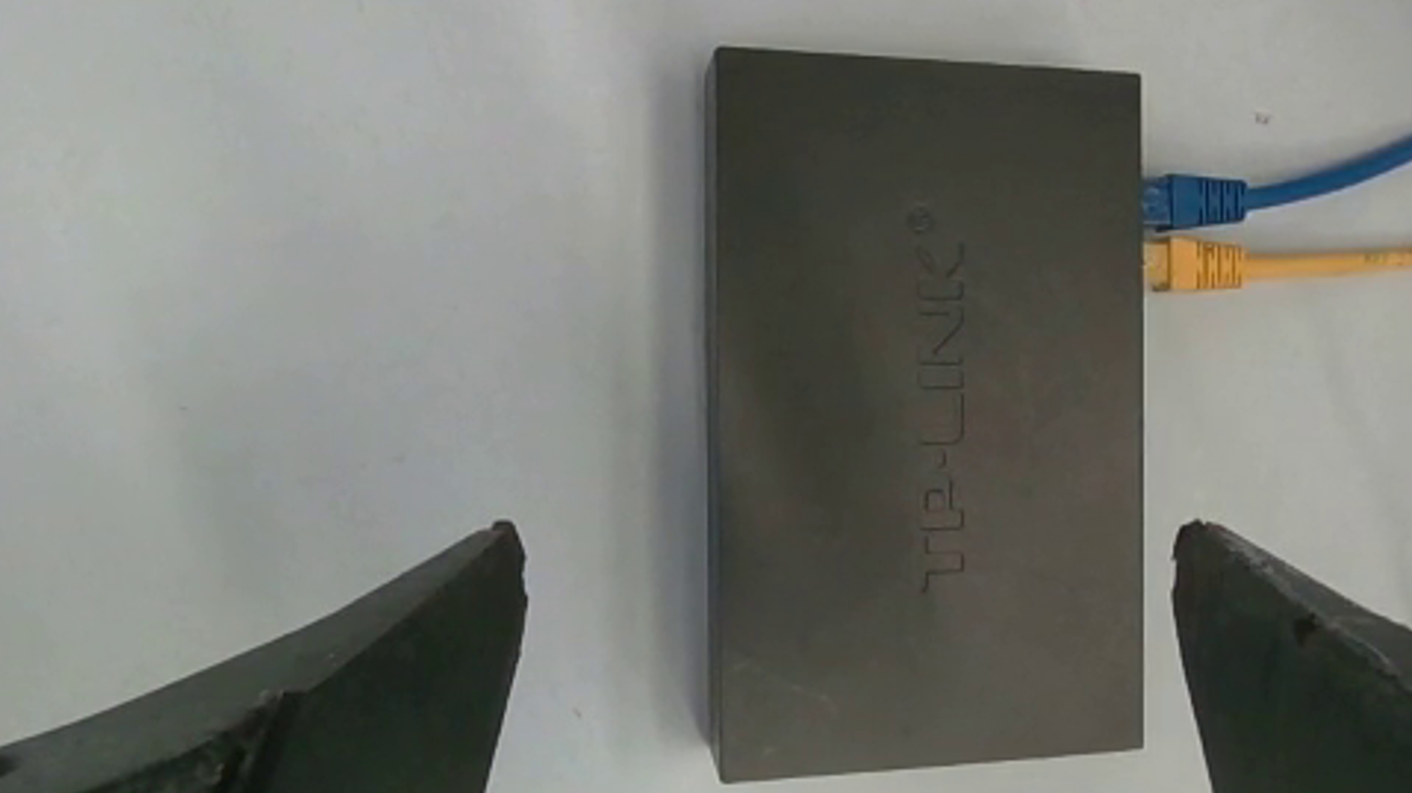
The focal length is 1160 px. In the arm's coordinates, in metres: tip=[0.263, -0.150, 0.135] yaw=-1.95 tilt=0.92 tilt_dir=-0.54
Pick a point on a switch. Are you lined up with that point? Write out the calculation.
Switch: pixel (879, 290)
Spot straight below the gripper: (750, 510)
Gap right in the image ≈ 0.028 m
Gap up in the image ≈ 0.048 m
Image right, in the arm's axes = (cos(yaw), sin(yaw)) = (cos(-1.95), sin(-1.95)) = (-0.370, -0.929)
Image up, in the arm's axes = (-sin(yaw), cos(yaw)) = (0.929, -0.370)
Move = gap right × image right + gap up × image up = 0.028 × (-0.370, -0.929) + 0.048 × (0.929, -0.370) = (0.034, -0.044) m
Target = tip + move = (0.263, -0.150) + (0.034, -0.044) = (0.297, -0.194) m
Length of the move = √(0.034² + (-0.044)²) = 0.056 m
Lined up (within 0.02 m)? 0.056 ≥ 0.02, so no
